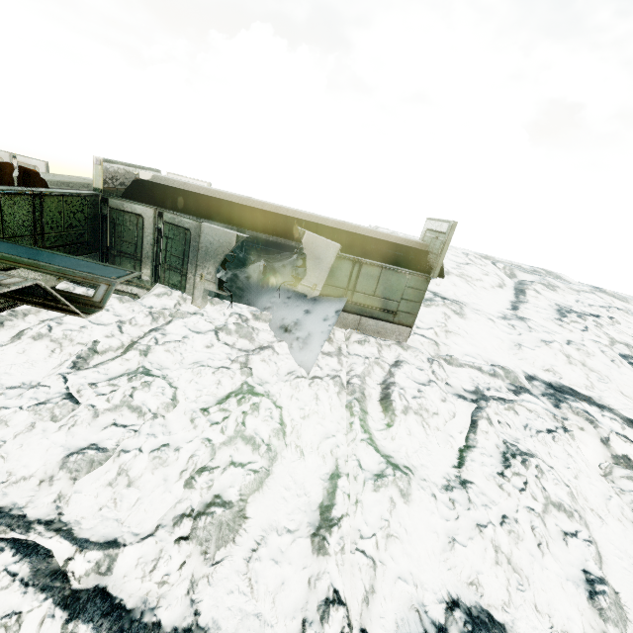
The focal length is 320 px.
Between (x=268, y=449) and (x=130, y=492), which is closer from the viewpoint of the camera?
(x=130, y=492)

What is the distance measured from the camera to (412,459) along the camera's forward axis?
22.6 ft

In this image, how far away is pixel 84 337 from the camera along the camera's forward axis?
7.54m

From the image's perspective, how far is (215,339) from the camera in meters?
8.61

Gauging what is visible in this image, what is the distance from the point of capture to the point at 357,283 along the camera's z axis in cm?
1045

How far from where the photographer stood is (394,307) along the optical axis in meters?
10.7

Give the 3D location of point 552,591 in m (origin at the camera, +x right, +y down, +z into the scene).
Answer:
(3.85, 4.50, 5.17)

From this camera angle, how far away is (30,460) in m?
5.07

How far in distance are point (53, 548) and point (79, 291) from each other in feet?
22.9

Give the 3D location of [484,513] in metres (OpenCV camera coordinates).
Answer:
(3.17, 3.74, 5.99)

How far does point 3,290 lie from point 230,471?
4.23m

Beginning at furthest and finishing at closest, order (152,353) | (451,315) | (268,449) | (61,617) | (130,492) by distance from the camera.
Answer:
(451,315) > (152,353) > (268,449) > (130,492) > (61,617)

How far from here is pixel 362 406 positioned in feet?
25.7

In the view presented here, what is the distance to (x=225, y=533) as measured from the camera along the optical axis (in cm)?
481

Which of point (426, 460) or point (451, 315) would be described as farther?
point (451, 315)

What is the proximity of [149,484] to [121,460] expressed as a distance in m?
0.66

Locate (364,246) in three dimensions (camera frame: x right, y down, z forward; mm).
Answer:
(1619, -2353, 10680)

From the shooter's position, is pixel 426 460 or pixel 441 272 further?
pixel 441 272

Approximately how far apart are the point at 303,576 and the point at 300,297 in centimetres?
755

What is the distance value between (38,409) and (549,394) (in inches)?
523

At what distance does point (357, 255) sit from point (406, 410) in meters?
5.09

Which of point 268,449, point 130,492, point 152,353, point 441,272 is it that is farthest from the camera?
point 441,272

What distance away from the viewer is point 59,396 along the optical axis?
19.8 feet
